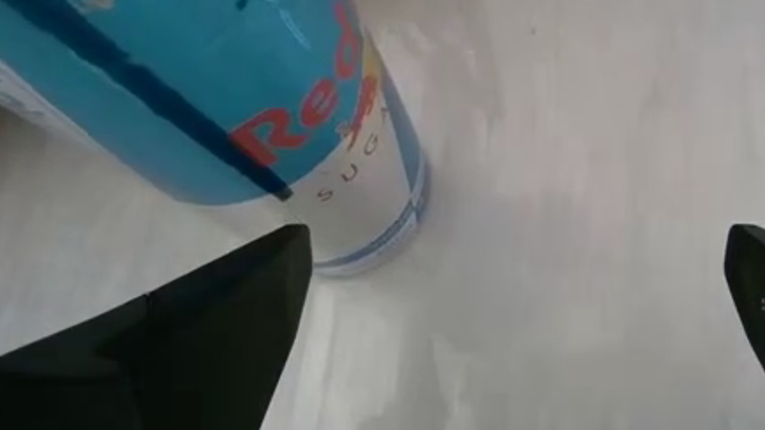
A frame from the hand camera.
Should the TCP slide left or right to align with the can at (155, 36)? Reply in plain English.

To grasp the can at (155, 36), the jaws have to slide left.

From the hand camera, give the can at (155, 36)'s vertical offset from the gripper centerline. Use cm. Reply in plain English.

Seen from the wrist camera, the can at (155, 36) sits off the gripper axis vertically, at 4.4 centimetres up.

